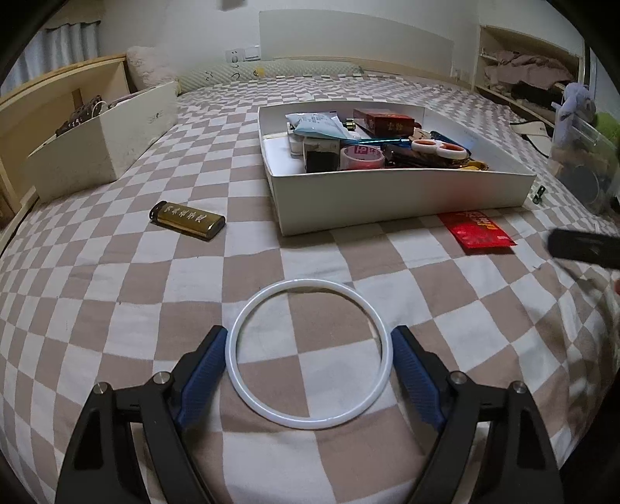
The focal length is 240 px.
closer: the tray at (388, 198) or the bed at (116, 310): bed
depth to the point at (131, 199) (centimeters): 21.3
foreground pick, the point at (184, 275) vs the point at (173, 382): point at (173, 382)
